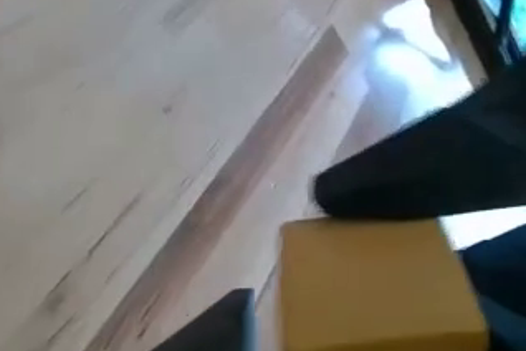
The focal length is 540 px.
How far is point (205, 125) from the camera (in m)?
0.21
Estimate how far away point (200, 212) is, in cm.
19.6
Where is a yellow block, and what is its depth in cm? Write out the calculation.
Location: (384, 335)
Edges: (281, 342), (486, 330)
Size in the image = sqrt((486 - 281)**2 + (342 - 330)**2) = 205 px
Actual size ~ 3.1 cm
Distance = focal length * actual size / size in the image = 540 * 3.1 / 205 = 8.2 cm
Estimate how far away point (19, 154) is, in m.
0.15
